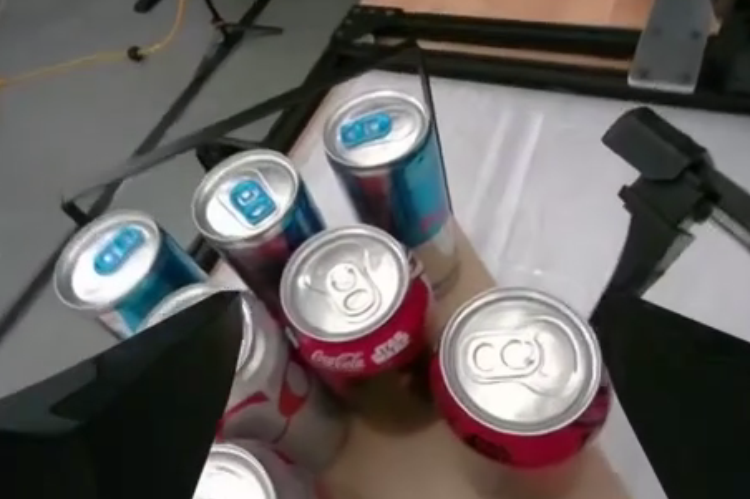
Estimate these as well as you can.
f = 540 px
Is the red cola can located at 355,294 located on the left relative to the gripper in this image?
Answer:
Yes
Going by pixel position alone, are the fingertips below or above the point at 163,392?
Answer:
Above
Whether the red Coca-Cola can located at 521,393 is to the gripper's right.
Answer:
Yes
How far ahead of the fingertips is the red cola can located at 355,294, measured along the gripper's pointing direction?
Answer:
8.9 cm
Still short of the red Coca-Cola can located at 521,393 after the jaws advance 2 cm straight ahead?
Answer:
Yes
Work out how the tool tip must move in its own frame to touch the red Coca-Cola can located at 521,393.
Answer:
4.2 cm right, 6.1 cm down, 5.2 cm forward
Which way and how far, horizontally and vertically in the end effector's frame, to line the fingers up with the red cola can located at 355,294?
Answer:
1.4 cm left, 4.3 cm down
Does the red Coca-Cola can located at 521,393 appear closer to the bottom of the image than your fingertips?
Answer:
Yes
